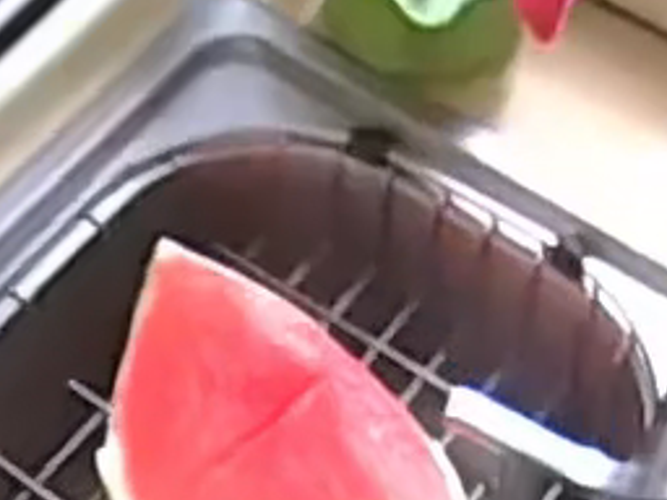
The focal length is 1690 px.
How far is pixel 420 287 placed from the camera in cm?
78.5

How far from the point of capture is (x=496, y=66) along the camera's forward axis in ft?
2.543

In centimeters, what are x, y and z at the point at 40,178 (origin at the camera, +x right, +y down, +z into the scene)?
(-13.1, -3.2, 75.2)

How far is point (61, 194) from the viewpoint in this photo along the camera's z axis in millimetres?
749

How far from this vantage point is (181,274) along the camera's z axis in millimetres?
702

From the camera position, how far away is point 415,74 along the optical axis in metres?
0.785

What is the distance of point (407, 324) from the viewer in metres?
0.789

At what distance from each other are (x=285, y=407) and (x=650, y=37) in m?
0.240

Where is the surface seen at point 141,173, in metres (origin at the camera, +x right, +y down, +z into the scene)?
(-0.086, -0.034, 0.759)

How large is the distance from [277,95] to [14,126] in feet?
0.399

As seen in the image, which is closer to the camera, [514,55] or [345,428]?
[345,428]

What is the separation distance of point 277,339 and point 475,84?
0.181 metres

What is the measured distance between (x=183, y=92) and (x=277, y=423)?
0.195 metres

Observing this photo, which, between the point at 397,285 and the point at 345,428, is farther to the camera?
the point at 397,285

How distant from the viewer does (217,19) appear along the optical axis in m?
0.810

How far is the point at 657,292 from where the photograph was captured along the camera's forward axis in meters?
0.707

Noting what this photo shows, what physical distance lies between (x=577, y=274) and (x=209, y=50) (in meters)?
0.202

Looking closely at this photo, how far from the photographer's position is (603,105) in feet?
2.510

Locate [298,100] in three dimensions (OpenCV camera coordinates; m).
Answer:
(-0.016, -0.069, 0.781)

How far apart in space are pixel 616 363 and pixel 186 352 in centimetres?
18.0
